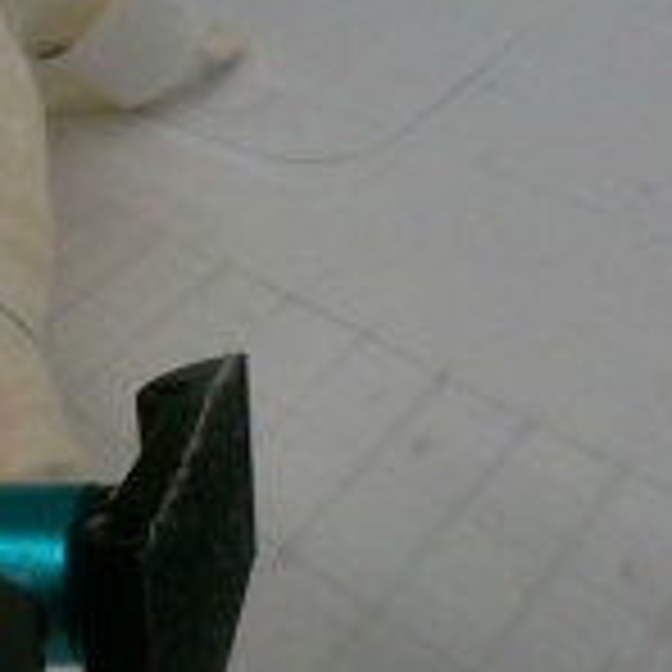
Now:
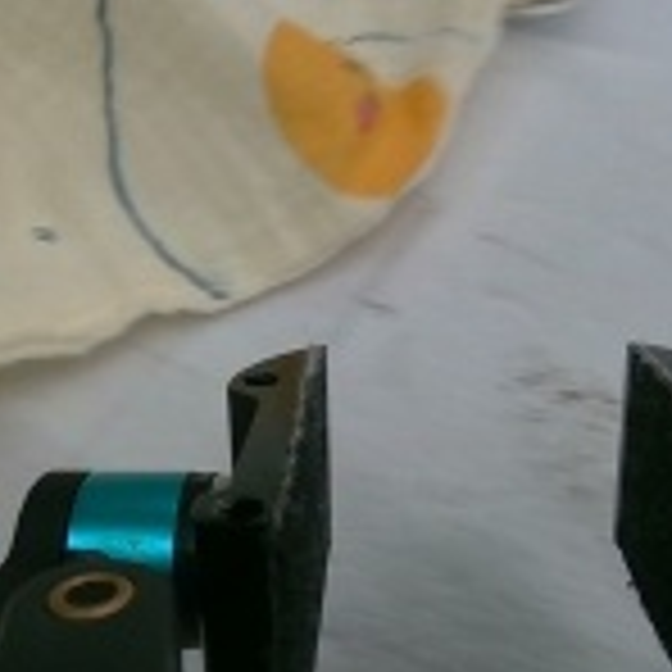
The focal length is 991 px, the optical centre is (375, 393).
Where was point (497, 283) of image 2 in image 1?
out of view
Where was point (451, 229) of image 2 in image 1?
out of view
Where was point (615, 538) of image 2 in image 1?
on the gripper
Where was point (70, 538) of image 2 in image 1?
on the gripper
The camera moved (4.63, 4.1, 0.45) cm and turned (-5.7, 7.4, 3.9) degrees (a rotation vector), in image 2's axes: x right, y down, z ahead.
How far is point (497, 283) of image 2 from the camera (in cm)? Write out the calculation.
In image 1: out of view, so can't triangulate
Depth by eye ≈ 15.2 cm
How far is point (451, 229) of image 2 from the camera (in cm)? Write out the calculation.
In image 1: out of view, so can't triangulate
Depth by eye ≈ 15.9 cm
